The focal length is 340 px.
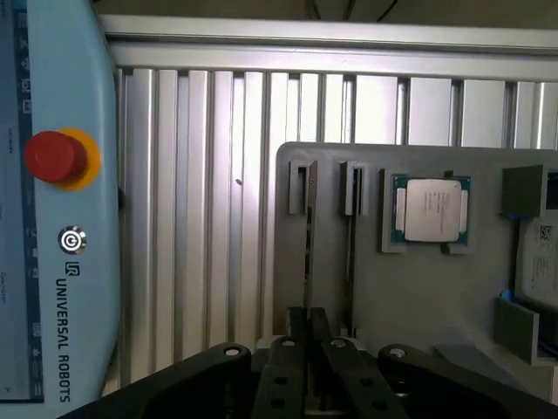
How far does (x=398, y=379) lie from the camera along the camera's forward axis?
0.10m

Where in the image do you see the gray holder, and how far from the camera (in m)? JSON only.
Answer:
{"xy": [418, 298], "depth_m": 0.247}

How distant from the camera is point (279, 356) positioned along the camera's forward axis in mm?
99

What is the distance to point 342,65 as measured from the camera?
246 millimetres

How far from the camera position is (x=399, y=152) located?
0.24 metres

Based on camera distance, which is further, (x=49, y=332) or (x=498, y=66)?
(x=498, y=66)

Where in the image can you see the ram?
[308,244]

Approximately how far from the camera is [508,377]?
206 mm

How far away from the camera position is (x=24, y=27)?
0.675 feet

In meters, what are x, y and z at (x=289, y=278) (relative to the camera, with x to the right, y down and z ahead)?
(0.008, 0.046, 0.247)

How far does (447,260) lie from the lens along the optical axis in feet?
0.81

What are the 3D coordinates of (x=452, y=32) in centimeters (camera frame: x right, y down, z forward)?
(12.6, -13.0, 24.4)

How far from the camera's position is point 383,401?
0.07 metres

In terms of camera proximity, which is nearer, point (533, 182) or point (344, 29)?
point (533, 182)

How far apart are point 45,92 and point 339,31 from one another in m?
0.20

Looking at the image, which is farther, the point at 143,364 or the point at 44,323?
the point at 143,364

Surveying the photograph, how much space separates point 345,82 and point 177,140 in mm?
130

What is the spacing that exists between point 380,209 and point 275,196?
75 mm

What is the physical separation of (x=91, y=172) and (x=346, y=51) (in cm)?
19.3
